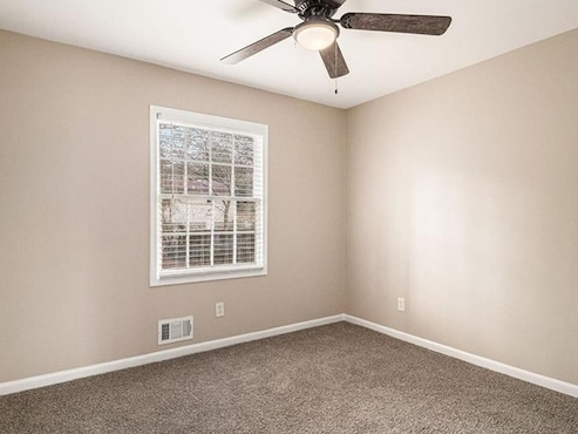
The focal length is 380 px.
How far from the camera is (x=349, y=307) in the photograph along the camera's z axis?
4.43m

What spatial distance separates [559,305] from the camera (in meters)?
2.77

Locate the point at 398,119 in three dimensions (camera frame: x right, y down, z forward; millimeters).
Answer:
(1098, -991, 3910)

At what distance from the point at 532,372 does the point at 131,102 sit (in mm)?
3754

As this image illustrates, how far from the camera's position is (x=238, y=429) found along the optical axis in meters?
2.14

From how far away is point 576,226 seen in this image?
269 centimetres

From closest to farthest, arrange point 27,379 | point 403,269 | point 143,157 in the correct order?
point 27,379 < point 143,157 < point 403,269

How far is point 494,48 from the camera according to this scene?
2.99 m

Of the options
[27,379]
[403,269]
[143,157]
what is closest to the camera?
[27,379]

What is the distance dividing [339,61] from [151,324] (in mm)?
2510

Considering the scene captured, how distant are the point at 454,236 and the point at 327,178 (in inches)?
59.9

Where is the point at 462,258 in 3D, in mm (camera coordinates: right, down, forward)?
(1509, 366, 3363)

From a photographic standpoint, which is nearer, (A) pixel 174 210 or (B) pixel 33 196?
(B) pixel 33 196

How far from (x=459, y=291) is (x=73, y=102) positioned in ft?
11.6

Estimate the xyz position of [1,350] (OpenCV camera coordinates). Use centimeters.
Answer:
(-199, 92, 248)

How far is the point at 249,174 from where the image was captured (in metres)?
3.79

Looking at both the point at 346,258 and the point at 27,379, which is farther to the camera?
the point at 346,258

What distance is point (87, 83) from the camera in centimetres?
284

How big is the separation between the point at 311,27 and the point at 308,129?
2.25 meters

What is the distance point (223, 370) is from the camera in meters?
2.97

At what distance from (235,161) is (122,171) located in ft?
3.55

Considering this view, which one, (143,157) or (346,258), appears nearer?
(143,157)

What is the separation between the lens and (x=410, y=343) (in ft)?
12.2
